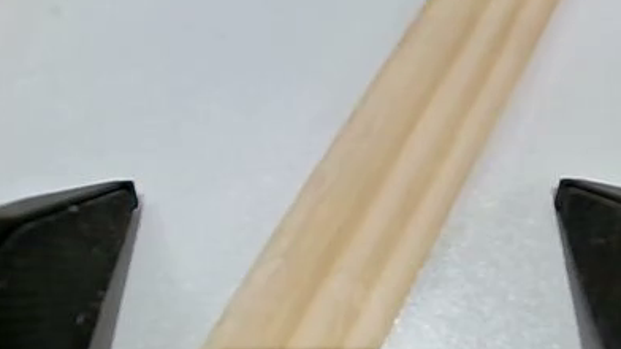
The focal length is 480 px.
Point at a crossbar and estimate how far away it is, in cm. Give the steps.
Pixel: (426, 103)
Endpoints: (344, 123), (464, 185)
Size in the image = sqrt((464 - 344)**2 + (185 - 123)**2) = 135 px
True size ~ 2.7 cm
Depth = focal length * true size / size in the image = 480 * 2.7 / 135 = 9.6 cm
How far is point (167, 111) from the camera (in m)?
0.114
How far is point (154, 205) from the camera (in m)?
0.104
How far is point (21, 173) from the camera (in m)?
0.107
